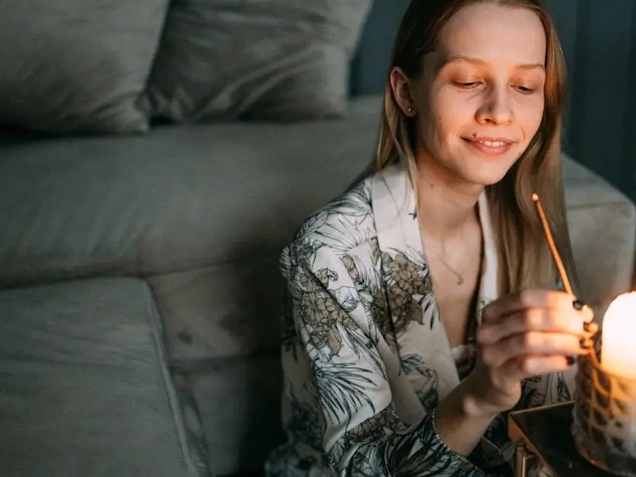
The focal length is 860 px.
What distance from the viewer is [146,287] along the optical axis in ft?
4.32

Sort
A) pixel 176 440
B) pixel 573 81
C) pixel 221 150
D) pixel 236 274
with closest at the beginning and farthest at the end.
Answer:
pixel 176 440
pixel 236 274
pixel 221 150
pixel 573 81

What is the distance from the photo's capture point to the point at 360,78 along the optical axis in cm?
219

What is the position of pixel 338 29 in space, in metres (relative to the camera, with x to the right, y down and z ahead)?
(0.05, -0.46, 1.88)

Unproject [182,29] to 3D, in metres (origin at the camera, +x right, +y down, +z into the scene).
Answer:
(-0.29, -0.45, 1.87)

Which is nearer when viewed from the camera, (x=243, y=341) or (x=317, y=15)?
(x=243, y=341)

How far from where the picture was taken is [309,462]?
1225 millimetres

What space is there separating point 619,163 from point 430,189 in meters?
1.41

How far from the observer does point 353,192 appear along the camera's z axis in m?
1.14

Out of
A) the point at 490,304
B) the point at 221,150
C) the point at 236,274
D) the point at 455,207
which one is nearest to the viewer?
the point at 490,304

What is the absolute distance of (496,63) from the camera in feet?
3.37

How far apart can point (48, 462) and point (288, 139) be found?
3.21ft

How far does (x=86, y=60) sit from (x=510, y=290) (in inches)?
40.4

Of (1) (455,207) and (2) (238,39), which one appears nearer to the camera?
(1) (455,207)

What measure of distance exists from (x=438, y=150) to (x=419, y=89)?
0.29ft

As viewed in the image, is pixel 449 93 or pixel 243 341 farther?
pixel 243 341

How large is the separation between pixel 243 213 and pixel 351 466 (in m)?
0.58

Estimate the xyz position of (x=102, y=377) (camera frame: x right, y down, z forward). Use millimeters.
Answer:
(-258, 167, 1043)

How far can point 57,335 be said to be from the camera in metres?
1.13

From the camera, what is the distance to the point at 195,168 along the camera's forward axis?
62.5 inches

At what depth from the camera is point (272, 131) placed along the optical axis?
1.81 meters

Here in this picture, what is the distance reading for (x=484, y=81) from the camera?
1.04 meters

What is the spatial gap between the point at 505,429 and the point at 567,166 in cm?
63
